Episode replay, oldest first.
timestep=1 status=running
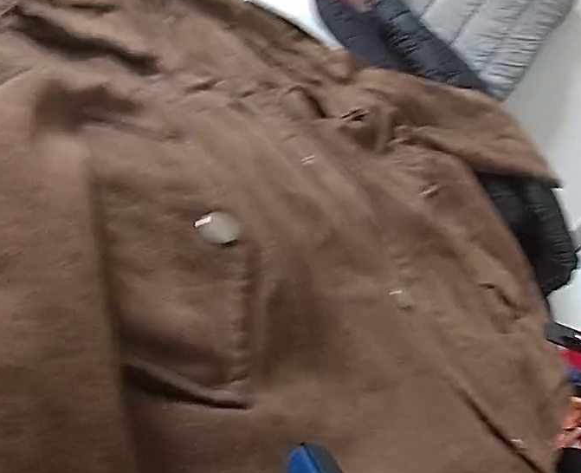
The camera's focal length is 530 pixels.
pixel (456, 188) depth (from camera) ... 0.510m
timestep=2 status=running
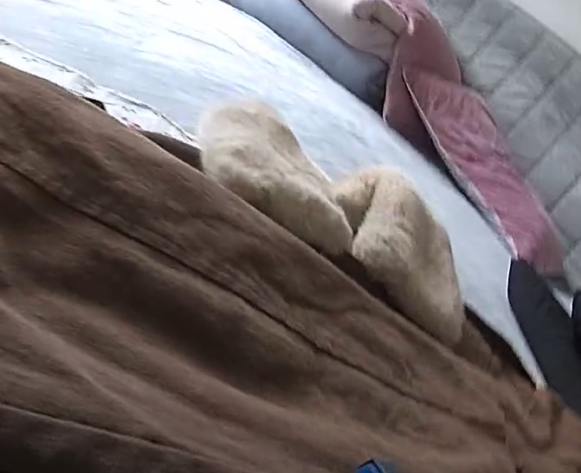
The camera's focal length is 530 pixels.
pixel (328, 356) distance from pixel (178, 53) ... 0.543m
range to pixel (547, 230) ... 1.401m
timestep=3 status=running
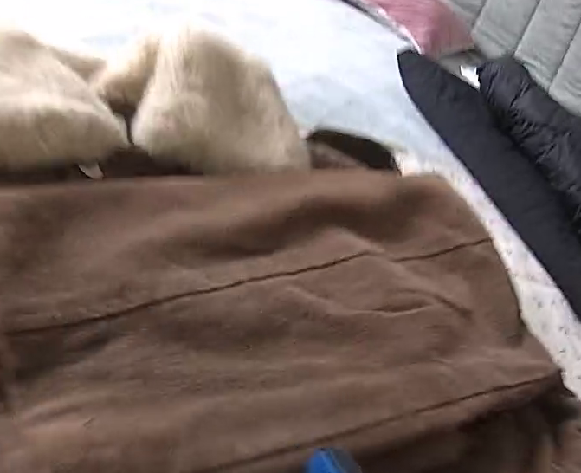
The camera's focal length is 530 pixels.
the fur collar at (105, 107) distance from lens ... 0.300m
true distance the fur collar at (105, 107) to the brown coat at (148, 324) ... 0.157m
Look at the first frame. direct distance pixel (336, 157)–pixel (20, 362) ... 0.309m
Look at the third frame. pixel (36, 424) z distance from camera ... 0.154m
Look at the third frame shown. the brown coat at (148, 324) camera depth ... 0.205m
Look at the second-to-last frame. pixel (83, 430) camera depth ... 0.124m
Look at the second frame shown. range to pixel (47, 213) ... 0.190m
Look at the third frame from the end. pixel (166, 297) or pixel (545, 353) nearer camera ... pixel (166, 297)
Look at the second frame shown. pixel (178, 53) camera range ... 0.681m
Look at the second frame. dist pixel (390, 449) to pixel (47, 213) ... 0.190m
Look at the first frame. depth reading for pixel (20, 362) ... 0.101m
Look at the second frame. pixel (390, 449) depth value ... 0.243m
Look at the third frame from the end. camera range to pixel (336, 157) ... 0.384m
